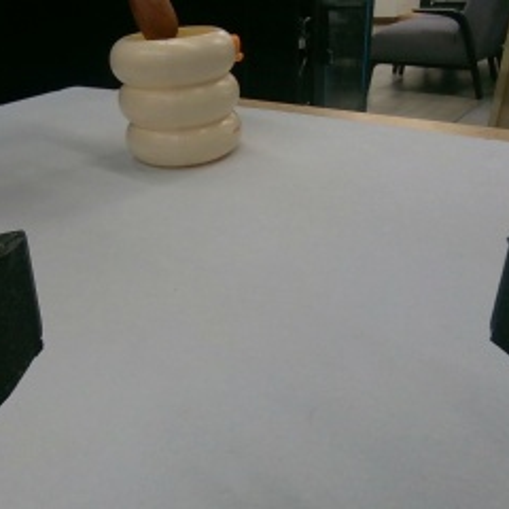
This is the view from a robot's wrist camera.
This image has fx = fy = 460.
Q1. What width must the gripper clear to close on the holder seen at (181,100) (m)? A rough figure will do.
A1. roughly 0.10 m

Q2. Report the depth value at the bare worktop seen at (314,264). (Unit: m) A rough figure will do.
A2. roughly 0.25 m

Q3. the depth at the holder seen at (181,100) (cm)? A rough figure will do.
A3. roughly 36 cm

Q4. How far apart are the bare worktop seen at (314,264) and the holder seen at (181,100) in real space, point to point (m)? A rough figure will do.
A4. roughly 0.18 m

